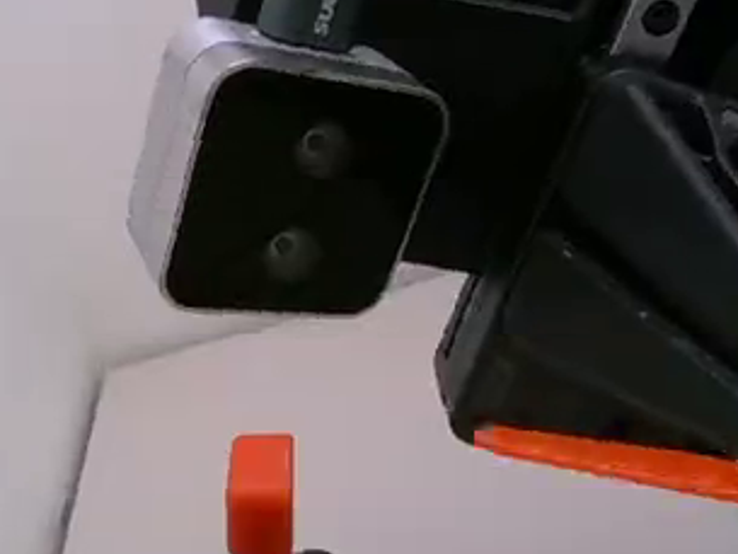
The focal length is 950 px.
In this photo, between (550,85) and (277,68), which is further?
(550,85)

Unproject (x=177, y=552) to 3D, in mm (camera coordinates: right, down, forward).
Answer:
(-156, 224, 758)

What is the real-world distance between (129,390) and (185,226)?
90.6cm

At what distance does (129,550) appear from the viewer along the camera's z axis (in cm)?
77.6

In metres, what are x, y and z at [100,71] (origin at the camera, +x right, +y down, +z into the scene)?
(-0.265, -0.203, 0.909)

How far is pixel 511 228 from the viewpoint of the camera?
0.170m

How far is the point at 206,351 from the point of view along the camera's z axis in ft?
3.385

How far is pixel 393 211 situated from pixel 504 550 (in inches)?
22.45

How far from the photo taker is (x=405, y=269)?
105.3 cm

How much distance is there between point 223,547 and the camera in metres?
0.750

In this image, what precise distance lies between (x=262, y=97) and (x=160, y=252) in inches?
1.11

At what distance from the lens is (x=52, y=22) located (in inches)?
34.68

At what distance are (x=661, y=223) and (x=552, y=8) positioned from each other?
68 mm

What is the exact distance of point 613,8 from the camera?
6.29 inches

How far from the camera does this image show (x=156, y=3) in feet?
2.906

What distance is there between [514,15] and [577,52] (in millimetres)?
12

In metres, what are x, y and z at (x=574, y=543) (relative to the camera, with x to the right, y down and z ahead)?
(0.140, 0.183, 0.667)

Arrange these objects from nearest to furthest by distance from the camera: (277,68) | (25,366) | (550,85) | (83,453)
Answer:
1. (277,68)
2. (550,85)
3. (25,366)
4. (83,453)

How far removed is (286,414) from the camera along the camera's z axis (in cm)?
89.2

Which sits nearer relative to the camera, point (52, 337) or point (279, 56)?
point (279, 56)

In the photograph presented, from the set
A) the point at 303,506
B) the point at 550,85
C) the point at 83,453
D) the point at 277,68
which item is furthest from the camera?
the point at 83,453

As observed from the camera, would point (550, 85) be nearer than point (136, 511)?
Yes
